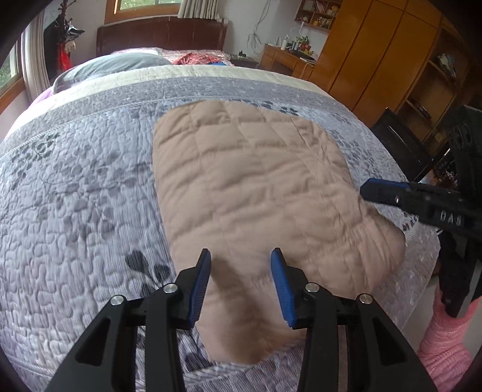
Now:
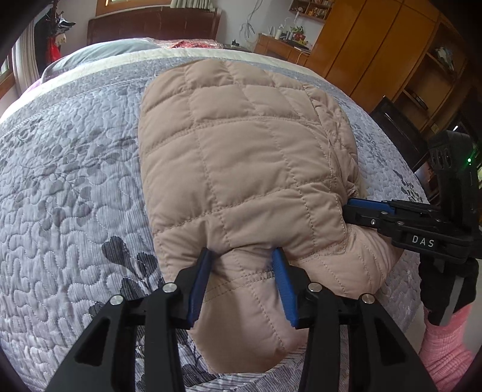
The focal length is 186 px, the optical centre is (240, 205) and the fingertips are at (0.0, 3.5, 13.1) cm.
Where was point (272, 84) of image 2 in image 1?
[263, 120]
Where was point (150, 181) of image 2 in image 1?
[166, 202]
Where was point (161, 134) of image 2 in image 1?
[174, 165]
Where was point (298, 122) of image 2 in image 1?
[286, 149]
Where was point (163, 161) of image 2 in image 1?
[176, 186]
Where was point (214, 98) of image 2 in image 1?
[216, 134]
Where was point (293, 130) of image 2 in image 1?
[281, 156]
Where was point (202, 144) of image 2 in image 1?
[207, 171]
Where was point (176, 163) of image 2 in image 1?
[187, 188]
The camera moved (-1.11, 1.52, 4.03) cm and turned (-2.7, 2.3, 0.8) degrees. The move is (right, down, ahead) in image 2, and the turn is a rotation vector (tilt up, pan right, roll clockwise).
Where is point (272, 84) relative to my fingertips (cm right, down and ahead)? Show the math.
Match in image 1: (263, 120)
Lens distortion: too large to triangulate
Depth ≈ 17.4 cm
Right of the camera ≈ 3.6 cm
Down from the camera ≈ -13.5 cm
Offset = (right, down, depth) - fingertips = (3.6, -13.5, 17.4) - (0.0, 3.5, 13.1) = (3.6, -17.0, 4.3) cm
Would the fingertips close on that exact spot? no
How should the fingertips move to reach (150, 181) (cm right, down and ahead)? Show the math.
Match in image 1: (166, 202)
Lens distortion: too large to triangulate
Depth ≈ 13.5 cm
Right of the camera ≈ -7.2 cm
Down from the camera ≈ -1.9 cm
Offset = (right, down, depth) - fingertips = (-7.2, -1.9, 13.5) - (0.0, 3.5, 13.1) = (-7.2, -5.4, 0.4) cm
Would the fingertips close on that exact spot? no
